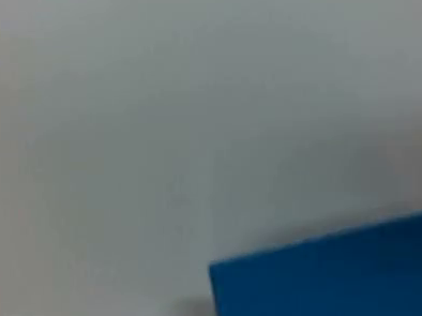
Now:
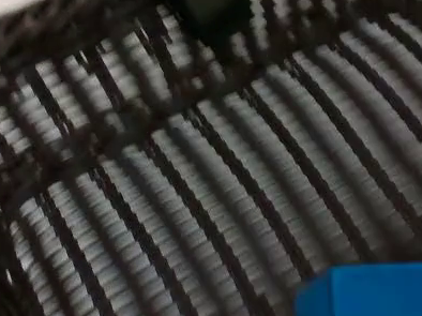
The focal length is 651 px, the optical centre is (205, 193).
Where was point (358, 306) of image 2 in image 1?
moved
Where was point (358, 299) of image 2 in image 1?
moved
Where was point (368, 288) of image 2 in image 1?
moved
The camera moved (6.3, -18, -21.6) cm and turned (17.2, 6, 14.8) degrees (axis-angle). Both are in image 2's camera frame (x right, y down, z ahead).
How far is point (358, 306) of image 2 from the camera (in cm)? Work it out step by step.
Match in image 1: it moved, so can't triangulate
Estimated depth ≈ 9.2 cm
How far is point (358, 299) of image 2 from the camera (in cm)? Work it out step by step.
Match in image 1: it moved, so can't triangulate
Estimated depth ≈ 9.3 cm
